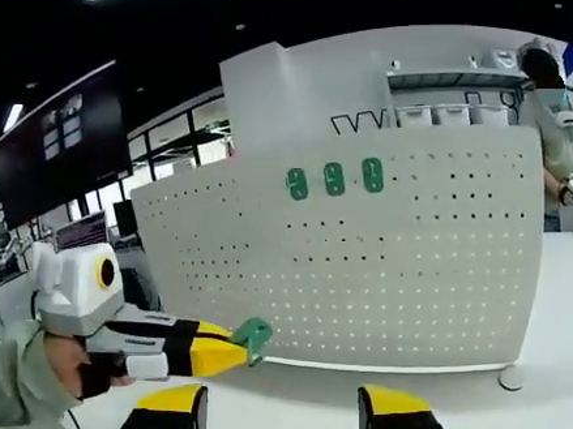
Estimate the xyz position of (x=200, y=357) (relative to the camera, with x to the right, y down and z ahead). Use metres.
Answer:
(-0.062, 0.101, 0.172)

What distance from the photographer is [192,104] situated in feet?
12.786

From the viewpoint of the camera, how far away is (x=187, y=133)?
4060 mm

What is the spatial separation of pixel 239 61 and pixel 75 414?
326.3 centimetres

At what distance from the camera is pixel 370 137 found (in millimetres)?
329

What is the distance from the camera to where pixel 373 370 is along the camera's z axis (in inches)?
15.30

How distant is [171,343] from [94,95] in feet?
2.384

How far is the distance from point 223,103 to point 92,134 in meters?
3.456

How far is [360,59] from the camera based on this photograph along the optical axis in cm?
248.8

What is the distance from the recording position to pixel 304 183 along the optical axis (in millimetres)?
375

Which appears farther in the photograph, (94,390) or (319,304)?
(319,304)

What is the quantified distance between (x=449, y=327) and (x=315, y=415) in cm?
23.7

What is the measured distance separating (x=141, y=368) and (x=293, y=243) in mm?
280

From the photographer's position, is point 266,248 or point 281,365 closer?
point 266,248

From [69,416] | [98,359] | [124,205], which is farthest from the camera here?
[124,205]

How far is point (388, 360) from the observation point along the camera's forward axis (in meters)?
0.378

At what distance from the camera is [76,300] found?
0.148 meters

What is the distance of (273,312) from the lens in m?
0.440

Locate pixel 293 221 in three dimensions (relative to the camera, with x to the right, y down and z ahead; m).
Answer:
(0.009, 0.009, 0.394)

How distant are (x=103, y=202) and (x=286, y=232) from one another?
20.263ft

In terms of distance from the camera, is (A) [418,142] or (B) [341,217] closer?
(A) [418,142]

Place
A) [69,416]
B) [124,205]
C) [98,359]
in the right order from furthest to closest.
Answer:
[124,205] → [69,416] → [98,359]

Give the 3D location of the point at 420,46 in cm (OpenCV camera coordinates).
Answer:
(136.7, -180.4, 222.6)
